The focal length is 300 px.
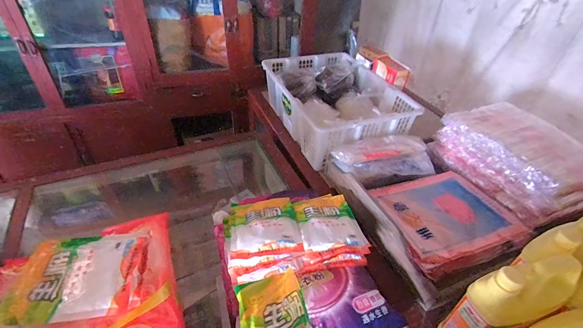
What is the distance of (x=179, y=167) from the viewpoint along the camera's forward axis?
6.073 ft

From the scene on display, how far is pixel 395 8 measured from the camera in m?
1.730

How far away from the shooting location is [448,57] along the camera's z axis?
1.578 m

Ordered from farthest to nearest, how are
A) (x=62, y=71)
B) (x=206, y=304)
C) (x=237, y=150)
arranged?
(x=237, y=150) → (x=62, y=71) → (x=206, y=304)

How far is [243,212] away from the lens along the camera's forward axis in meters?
0.649

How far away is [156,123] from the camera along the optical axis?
5.423 feet

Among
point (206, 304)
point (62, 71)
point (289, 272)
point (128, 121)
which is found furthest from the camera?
point (128, 121)

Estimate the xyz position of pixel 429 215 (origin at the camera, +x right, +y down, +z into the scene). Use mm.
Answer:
(305, 114, 652)

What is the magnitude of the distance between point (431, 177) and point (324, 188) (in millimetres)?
276

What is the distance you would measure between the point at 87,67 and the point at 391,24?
1.662 metres

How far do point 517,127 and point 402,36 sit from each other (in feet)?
4.110

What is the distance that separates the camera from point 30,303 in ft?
1.353

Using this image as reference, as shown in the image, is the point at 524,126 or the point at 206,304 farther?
the point at 524,126

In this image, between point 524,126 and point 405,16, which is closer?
point 524,126

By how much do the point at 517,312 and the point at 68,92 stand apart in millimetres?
1741

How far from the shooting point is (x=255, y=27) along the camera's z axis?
1617 millimetres

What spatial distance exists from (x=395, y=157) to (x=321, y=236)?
33.0 cm

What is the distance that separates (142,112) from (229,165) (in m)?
0.585

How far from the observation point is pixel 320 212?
647mm

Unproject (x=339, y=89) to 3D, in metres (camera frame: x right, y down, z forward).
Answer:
(0.162, -0.252, 0.995)

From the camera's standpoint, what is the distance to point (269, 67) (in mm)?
1018

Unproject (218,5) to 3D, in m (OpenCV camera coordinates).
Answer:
(-0.350, -0.757, 1.415)

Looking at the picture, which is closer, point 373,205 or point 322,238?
point 322,238
